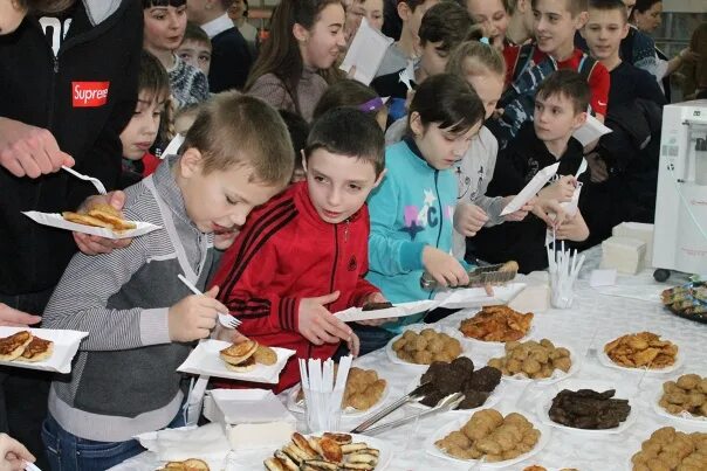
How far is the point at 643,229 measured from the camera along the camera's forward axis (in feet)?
12.3

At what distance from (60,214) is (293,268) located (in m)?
0.66

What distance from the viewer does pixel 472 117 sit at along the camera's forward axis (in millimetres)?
3328

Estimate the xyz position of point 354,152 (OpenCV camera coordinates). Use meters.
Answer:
(0.00, -0.22, 2.78)

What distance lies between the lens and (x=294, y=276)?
9.36 ft

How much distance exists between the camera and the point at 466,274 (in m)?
2.91

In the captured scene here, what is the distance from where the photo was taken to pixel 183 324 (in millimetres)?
2229

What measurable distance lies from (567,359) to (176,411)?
1.00m

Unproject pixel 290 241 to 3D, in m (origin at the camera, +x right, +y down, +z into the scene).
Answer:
(-0.17, 0.02, 2.82)

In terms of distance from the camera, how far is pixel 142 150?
3.25 metres

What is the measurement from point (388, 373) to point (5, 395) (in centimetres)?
106

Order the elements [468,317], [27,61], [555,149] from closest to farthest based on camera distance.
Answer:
[27,61] < [468,317] < [555,149]

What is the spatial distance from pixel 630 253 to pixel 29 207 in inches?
80.4

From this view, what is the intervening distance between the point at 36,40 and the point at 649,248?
7.39 ft

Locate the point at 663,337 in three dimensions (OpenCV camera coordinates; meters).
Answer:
(0.90, 0.30, 3.00)

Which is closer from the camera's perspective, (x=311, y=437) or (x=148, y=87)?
(x=311, y=437)

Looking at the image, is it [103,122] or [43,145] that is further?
[103,122]

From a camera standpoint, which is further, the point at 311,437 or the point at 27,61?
the point at 27,61

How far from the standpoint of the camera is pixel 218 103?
250 cm

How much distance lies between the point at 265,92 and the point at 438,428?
7.03ft

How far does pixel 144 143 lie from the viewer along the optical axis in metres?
3.22

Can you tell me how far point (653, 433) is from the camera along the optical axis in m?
2.25

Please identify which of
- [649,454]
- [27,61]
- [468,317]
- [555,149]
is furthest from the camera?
[555,149]
